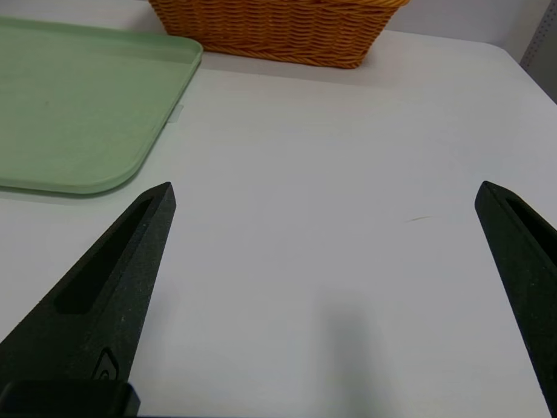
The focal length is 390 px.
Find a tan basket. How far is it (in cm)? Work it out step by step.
Position in the image: (281, 23)
Opposite edges: (165, 29), (382, 29)
Size in the image = 382 - 165 = 217 px
Physical size: about 23.6 cm
Depth = focal length * physical size / size in the image = 390 * 23.6 / 217 = 42.4 cm
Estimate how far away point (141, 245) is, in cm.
9.3
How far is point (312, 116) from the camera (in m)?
0.36
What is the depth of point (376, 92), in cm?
40.9
